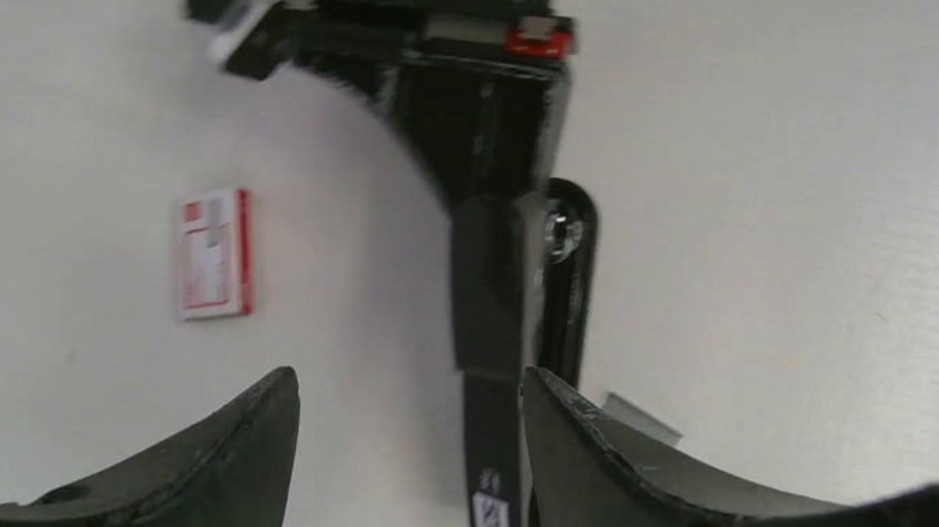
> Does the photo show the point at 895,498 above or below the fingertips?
below
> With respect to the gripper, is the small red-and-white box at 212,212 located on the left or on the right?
left
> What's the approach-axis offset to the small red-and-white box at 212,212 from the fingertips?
6in
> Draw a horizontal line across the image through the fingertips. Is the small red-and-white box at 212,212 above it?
yes
